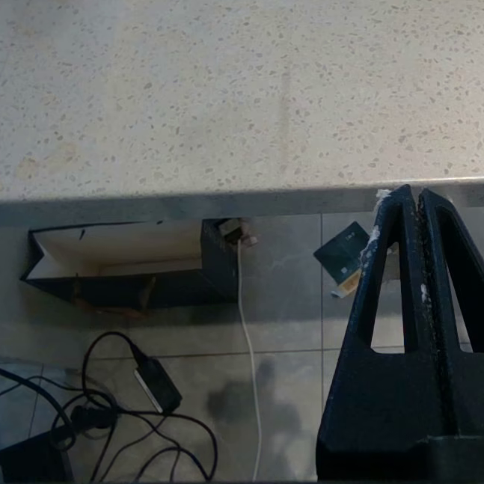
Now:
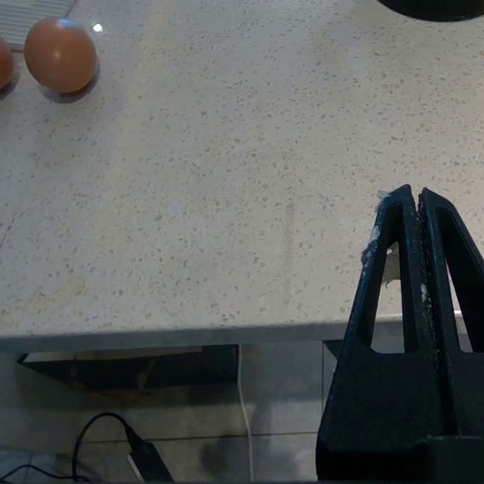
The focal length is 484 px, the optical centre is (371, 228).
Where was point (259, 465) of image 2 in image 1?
[262, 381]
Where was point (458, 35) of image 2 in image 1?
out of view
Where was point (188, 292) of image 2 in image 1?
[182, 158]
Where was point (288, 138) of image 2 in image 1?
[282, 5]
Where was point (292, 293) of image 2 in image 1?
[288, 159]
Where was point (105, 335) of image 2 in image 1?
[99, 200]
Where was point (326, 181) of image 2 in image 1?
[323, 49]
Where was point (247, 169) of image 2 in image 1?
[240, 37]
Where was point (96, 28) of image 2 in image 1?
out of view
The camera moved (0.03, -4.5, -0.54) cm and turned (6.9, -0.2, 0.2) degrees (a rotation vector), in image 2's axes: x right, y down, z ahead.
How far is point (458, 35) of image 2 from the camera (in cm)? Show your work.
Same point in image 1: out of view, so can't triangulate
Depth ≈ 39.1 cm
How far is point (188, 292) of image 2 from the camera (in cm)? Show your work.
Same point in image 1: (182, 158)
Lens distortion: small
With the camera's turn undone = (182, 158) rotated by (-6.9, 0.2, -0.2) degrees = (186, 217)
Parallax in y = 217 - 292 = -75 px
Pixels from centre = 217 - 228 = -11 px
Depth = (focal length * move down - pixels from centre * move ahead) / parallax = (484 * (-4.5) - (-11) * (-0.54)) / (-75) = (-2178 - 5.94) / (-75) = -2183.94 / (-75) = 29.1 cm
